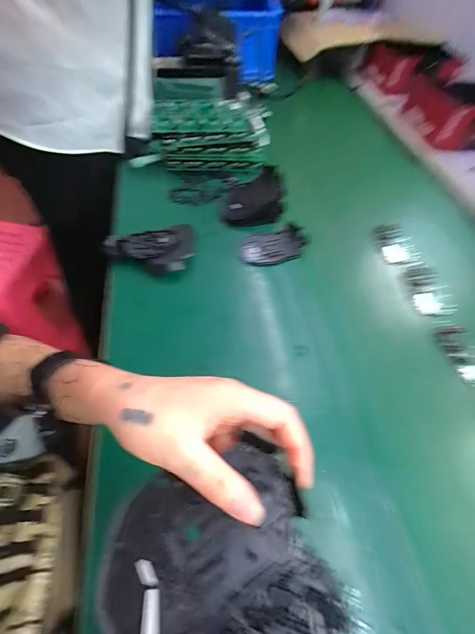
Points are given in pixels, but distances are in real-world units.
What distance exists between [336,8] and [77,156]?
42.09 inches

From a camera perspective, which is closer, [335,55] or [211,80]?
[211,80]

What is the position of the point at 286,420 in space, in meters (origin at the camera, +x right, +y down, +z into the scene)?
(0.032, 0.066, 0.174)

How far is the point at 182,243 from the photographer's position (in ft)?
1.428

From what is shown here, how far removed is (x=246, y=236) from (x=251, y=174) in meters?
0.186

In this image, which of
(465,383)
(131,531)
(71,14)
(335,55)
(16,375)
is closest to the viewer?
(131,531)

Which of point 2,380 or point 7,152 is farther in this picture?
point 7,152

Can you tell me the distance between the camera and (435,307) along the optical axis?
41.5cm

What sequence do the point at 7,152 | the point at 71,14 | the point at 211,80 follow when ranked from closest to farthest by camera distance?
the point at 71,14, the point at 7,152, the point at 211,80

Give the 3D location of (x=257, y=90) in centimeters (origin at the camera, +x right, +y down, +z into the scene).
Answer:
(5.5, -63.0, 75.7)

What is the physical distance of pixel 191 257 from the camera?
41.3 centimetres

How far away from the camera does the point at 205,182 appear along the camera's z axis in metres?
0.554

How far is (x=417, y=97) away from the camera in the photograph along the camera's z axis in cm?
84.3

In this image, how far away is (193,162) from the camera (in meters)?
0.561

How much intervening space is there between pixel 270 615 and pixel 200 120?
720 mm

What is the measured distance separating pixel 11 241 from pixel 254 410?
983mm

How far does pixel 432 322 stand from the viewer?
1.333 feet

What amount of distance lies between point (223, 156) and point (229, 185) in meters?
0.064

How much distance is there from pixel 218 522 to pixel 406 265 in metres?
0.474

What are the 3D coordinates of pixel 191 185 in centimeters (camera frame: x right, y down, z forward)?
(-9.2, -26.1, 54.2)

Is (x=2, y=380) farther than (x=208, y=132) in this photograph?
No

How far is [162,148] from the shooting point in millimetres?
552

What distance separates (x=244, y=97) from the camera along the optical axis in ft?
2.335
